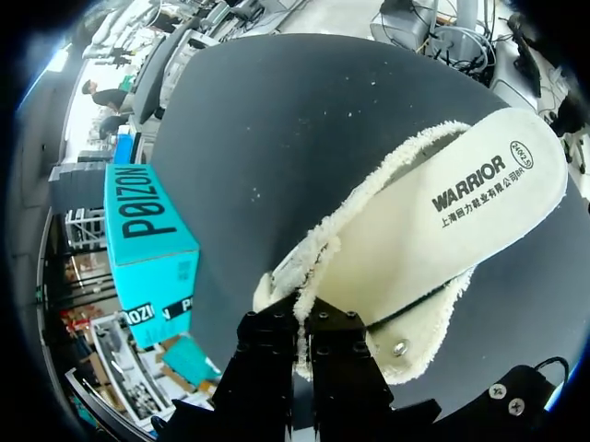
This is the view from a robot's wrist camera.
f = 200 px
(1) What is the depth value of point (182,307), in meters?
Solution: 0.332 m
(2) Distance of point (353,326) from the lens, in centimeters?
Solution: 7.7 cm
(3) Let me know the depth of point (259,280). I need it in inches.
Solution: 9.1 in
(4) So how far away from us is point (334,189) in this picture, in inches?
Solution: 6.8 in
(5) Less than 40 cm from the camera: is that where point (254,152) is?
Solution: yes
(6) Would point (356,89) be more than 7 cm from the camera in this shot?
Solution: yes
